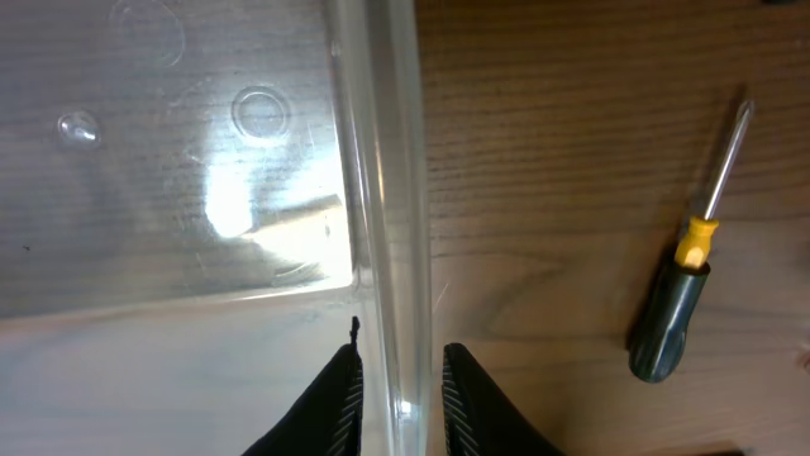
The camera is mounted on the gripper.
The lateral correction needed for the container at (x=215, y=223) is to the left.
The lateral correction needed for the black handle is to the right.
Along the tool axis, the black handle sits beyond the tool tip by 9.0 centimetres.
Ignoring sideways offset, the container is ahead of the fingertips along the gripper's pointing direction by 7.6 centimetres.
